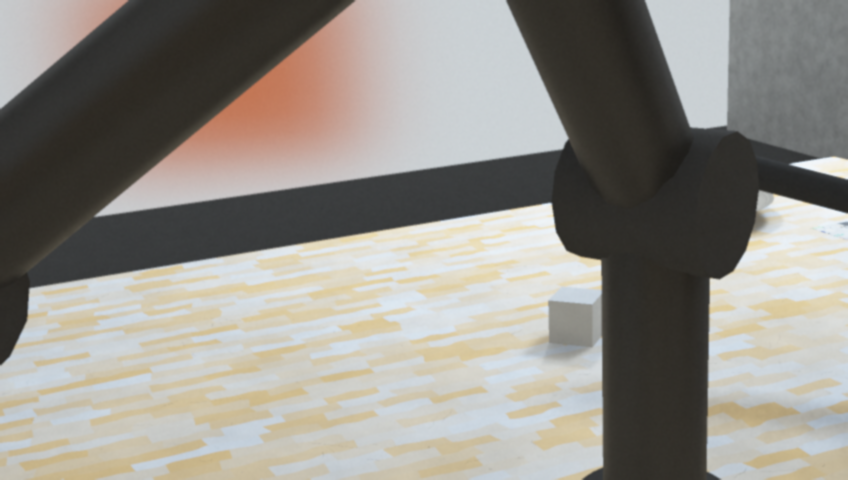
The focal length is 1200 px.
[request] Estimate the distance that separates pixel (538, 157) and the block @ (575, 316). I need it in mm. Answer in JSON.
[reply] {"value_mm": 4961}
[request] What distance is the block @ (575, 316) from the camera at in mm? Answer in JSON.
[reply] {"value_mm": 850}
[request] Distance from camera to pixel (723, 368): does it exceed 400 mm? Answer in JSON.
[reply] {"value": true}
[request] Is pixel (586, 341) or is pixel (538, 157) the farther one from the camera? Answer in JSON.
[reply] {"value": "pixel (538, 157)"}
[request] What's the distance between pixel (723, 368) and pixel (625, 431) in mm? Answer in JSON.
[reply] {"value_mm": 284}
